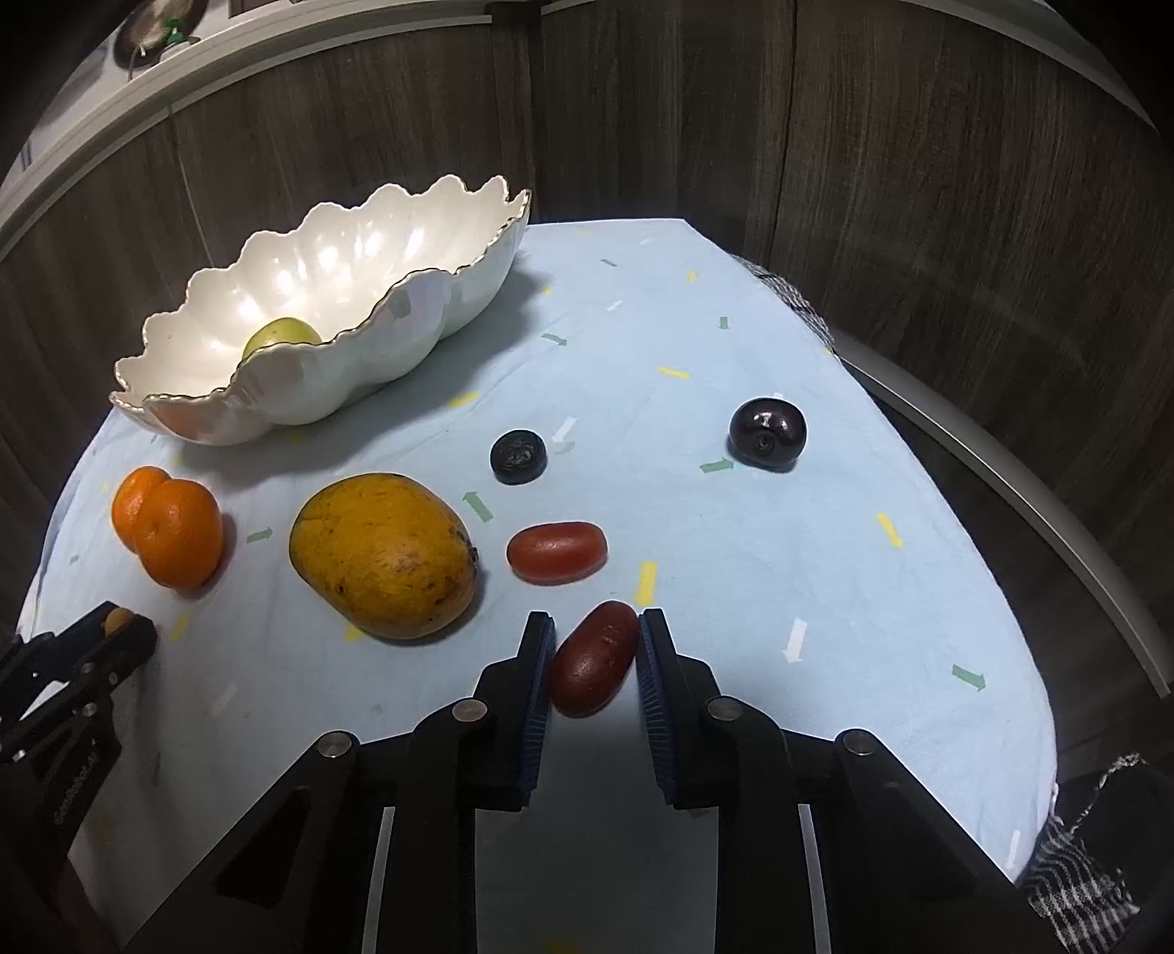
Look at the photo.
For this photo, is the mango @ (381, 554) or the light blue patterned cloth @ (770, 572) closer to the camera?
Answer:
the mango
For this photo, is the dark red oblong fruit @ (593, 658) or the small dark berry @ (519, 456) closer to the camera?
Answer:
the dark red oblong fruit
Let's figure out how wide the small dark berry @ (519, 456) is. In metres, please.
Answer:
0.02 m
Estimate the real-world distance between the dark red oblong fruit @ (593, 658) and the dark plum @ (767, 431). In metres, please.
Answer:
0.10 m
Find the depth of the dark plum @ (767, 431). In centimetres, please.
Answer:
15 cm
